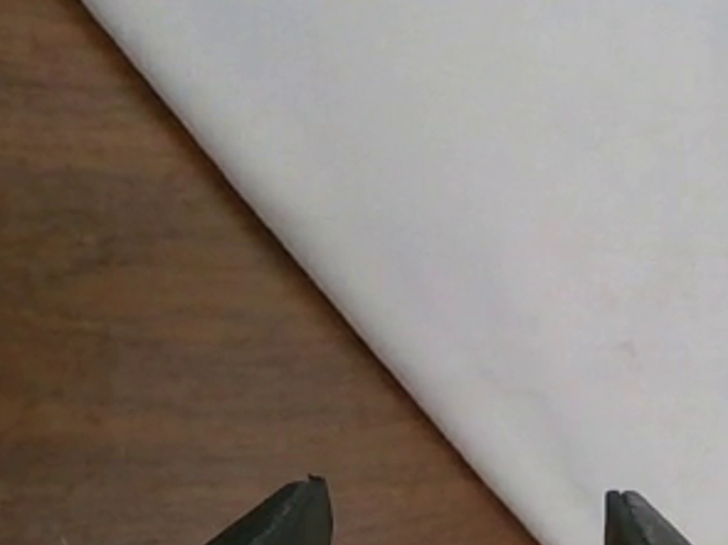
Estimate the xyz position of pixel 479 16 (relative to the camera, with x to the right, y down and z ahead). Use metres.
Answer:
(0.032, -0.069, 0.262)

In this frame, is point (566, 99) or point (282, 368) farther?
point (566, 99)

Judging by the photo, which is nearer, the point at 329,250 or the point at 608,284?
the point at 329,250

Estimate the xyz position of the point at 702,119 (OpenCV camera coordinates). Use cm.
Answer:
(10.9, -5.0, 30.2)

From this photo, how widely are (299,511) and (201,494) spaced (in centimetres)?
11.1

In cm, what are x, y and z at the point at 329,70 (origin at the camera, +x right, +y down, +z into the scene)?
(-0.8, -4.9, 24.3)

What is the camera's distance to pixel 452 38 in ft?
0.847

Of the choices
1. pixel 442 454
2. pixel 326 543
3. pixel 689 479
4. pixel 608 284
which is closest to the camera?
pixel 326 543

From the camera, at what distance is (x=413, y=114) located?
0.834 feet

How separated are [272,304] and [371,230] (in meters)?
0.032

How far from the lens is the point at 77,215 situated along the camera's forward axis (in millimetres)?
220

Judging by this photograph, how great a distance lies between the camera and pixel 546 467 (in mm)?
280

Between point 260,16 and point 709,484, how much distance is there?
20.8 centimetres

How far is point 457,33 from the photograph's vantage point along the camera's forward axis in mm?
259

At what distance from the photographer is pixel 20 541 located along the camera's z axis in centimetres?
21.7

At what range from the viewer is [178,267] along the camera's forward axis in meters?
0.231

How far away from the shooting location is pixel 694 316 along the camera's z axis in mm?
304

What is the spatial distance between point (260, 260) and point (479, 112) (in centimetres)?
7.3

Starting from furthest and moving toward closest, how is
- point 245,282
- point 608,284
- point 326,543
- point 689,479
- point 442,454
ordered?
point 689,479 → point 608,284 → point 442,454 → point 245,282 → point 326,543

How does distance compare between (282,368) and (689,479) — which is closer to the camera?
(282,368)

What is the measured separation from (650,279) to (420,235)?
0.085 metres

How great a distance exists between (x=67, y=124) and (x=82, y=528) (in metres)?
0.089

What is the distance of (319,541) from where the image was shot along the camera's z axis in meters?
0.142
